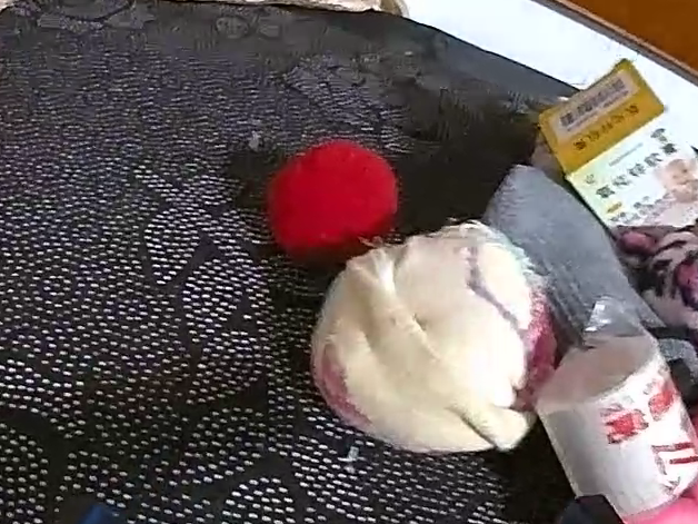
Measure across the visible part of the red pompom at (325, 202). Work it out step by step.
Actual size: about 4.4 cm
Edges: (270, 232), (393, 167)
Size in the image = sqrt((393 - 270)^2 + (232 - 167)^2) = 139 px
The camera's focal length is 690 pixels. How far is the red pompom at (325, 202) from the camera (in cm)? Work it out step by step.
Distance = focal length * actual size / size in the image = 690 * 4.4 / 139 = 21.8 cm
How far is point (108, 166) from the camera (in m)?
0.225
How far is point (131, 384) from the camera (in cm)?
17.4
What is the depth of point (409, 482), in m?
0.187
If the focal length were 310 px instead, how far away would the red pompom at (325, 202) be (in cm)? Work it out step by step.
Distance = focal length * actual size / size in the image = 310 * 4.4 / 139 = 9.8 cm
